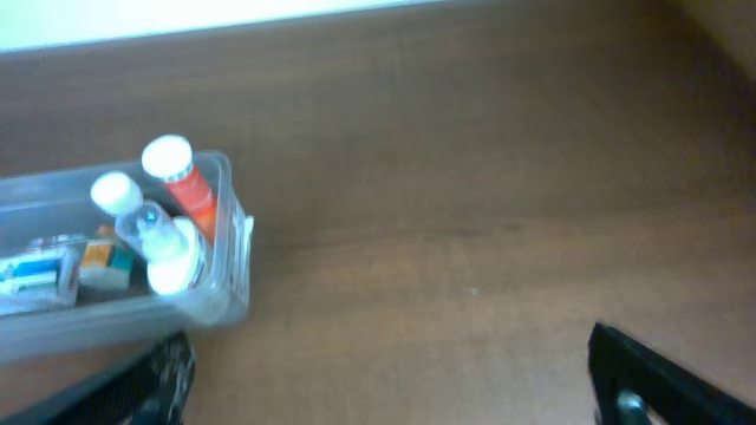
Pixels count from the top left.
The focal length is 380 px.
<question>What is the remaining forward travel for the fingers to reach the white cap located at [116, 193]? (Unit: mm)</question>
<answer>196 mm.</answer>
<question>How far must I push the gripper forward so the fingertips line up with the container located at [49, 208]? (Unit: mm)</question>
<answer>248 mm.</answer>
<question>Does the white cap located at [116, 193] lie on the left-hand or right-hand side of the gripper?</question>
<answer>Left.</answer>
<question>Gripper needs to go left or right to reach the container located at [49, 208]?</question>
<answer>Left.</answer>
